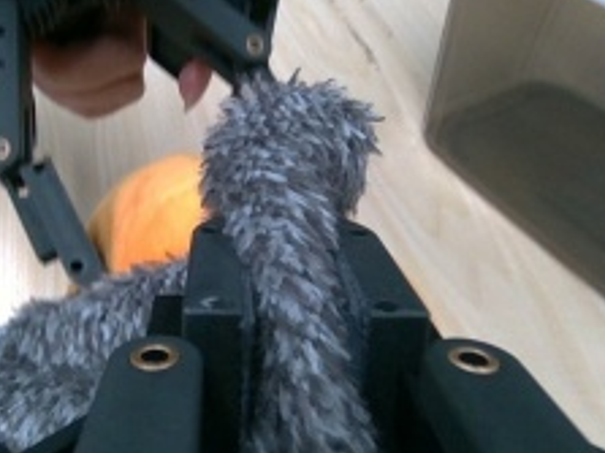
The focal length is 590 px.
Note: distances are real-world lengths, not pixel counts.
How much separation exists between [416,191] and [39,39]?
201 millimetres

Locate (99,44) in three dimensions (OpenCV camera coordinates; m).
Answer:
(-0.070, -0.063, 0.195)

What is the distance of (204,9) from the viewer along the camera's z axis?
0.164 m

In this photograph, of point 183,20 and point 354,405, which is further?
point 183,20

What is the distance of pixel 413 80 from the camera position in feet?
1.267

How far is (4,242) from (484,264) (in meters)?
0.226

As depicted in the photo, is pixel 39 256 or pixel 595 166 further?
pixel 595 166

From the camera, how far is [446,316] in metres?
0.268

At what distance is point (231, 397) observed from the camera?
73 mm

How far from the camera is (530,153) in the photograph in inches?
13.52

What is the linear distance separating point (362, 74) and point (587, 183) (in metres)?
0.143

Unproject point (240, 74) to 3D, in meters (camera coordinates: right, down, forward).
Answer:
(-0.018, -0.044, 0.169)

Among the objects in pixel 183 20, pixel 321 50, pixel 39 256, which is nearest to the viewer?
pixel 39 256

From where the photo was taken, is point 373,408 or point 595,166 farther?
point 595,166

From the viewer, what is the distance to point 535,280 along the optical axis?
0.289 m

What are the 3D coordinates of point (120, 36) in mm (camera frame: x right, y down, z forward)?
(-63, -66, 197)

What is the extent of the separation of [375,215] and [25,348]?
0.234 m

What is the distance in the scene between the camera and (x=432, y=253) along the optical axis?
0.956 ft

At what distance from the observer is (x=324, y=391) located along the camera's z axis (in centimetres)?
7.3

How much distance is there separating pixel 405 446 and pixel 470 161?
276 mm

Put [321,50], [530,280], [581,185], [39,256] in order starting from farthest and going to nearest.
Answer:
[321,50] → [581,185] → [530,280] → [39,256]

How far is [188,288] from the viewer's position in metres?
0.076

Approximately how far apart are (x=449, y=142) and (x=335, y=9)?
159 millimetres
